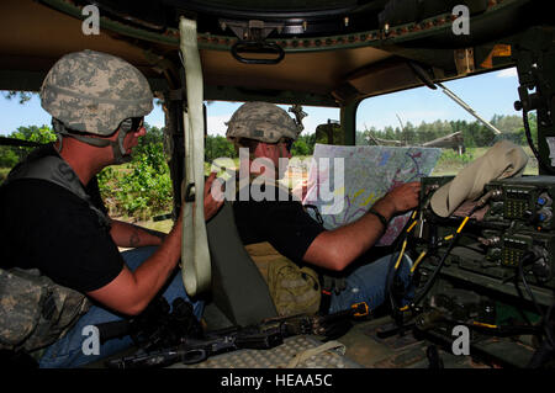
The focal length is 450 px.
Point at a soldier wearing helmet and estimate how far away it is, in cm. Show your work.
Pixel: (304, 228)
Edge pixels: (232, 117), (382, 299)
Apparent size = sqrt((382 - 232)**2 + (299 - 117)**2) = 236 px
Physical size ~ 77.1 cm
Depth = focal length * physical size / apparent size = 450 * 77.1 / 236 = 147.0 cm
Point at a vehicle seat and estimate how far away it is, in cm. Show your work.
Pixel: (234, 275)
Edge pixels: (223, 203), (247, 324)
Apparent size = sqrt((247 - 223)**2 + (324 - 203)**2) = 123 px
Physical size ~ 37.4 cm
Depth = focal length * physical size / apparent size = 450 * 37.4 / 123 = 136.8 cm
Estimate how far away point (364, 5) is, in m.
1.661
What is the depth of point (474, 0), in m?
1.453
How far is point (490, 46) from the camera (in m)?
1.732
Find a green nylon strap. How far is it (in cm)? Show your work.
Pixel: (194, 170)
Edge pixels: (191, 20), (196, 293)
Apparent size = sqrt((196 - 191)**2 + (293 - 20)**2) = 273 px
Physical size ~ 65.5 cm
Depth = focal length * physical size / apparent size = 450 * 65.5 / 273 = 108.0 cm
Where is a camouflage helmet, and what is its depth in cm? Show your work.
Pixel: (95, 93)
Edge pixels: (41, 89), (152, 96)
Apparent size = sqrt((152 - 41)**2 + (96 - 89)**2) = 111 px
Physical size ~ 31.6 cm
Depth = focal length * physical size / apparent size = 450 * 31.6 / 111 = 128.1 cm
